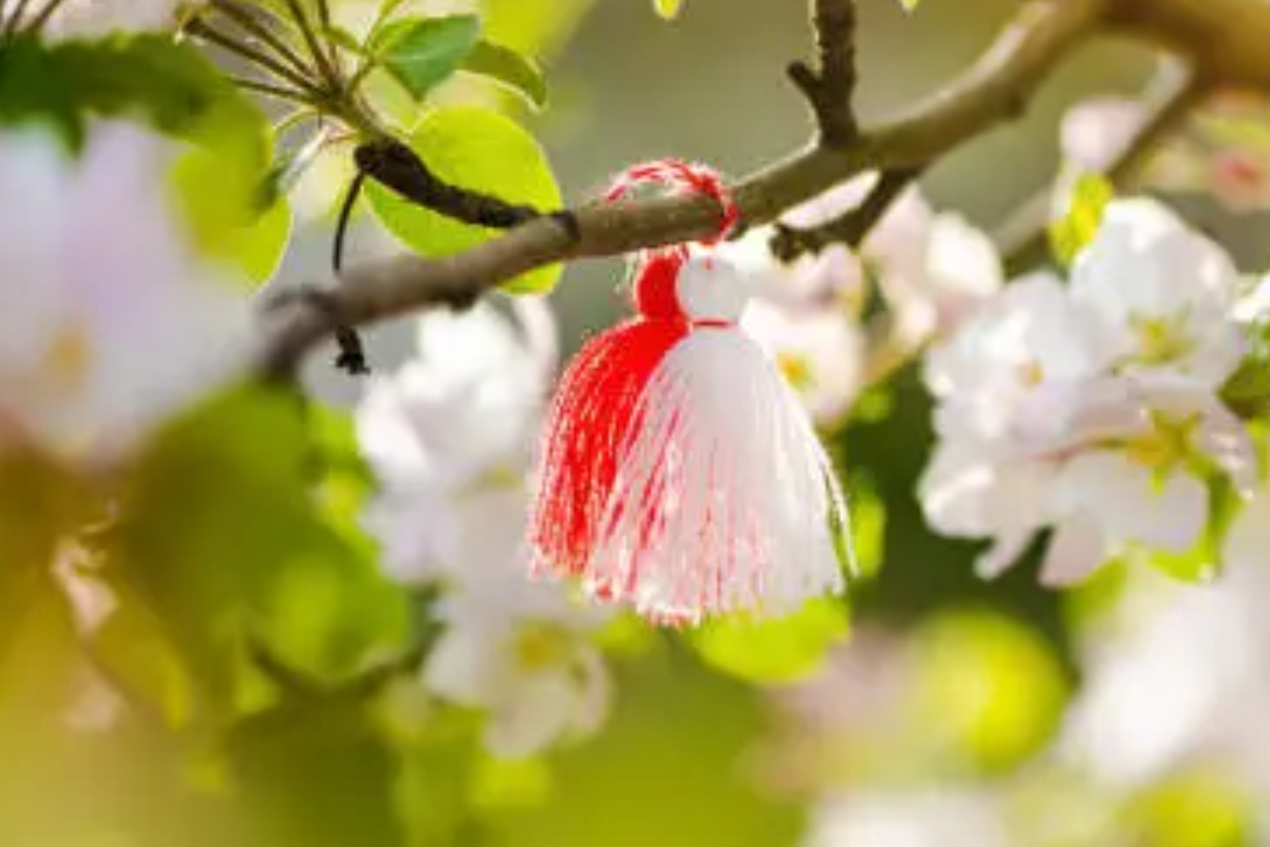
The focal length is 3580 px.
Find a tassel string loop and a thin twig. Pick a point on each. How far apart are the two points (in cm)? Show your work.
Tassel string loop: at (680, 183), depth ~ 45.6 cm
Thin twig: at (830, 15), depth ~ 45.7 cm
Gap in the image plane ~ 2.9 cm
Depth gap = 45.7 - 45.6 = 0.1 cm
Straight-line distance = sqrt(gap in the image plane**2 + depth gap**2) = sqrt(2.9**2 + 0.1**2) = 2.9 cm
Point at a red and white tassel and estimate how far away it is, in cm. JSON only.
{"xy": [687, 449], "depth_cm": 46.4}
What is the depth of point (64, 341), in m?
0.35
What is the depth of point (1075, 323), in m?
0.52
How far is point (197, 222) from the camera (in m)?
0.36
